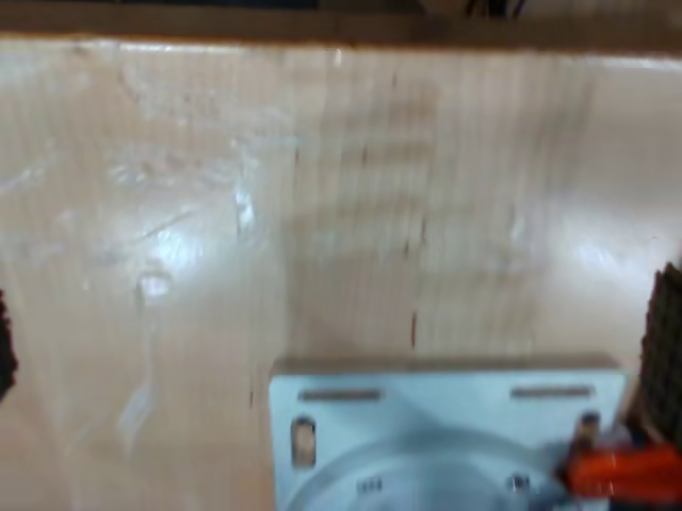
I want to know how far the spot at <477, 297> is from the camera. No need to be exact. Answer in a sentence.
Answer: From where the picture was taken, the spot at <477, 297> is about 8 inches away.
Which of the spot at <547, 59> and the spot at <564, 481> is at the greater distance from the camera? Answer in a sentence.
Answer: Depth comparison of the spot at <547, 59> and the spot at <564, 481>: the farther is the spot at <564, 481>.
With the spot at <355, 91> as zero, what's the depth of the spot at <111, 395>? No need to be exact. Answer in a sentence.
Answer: Taking the spot at <355, 91> as the reference, the spot at <111, 395> is farther away by 2 inches.
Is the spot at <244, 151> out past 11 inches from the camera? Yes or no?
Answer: No.
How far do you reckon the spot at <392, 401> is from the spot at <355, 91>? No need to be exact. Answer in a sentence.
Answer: The real-world distance between the spot at <392, 401> and the spot at <355, 91> is approximately 4 inches.
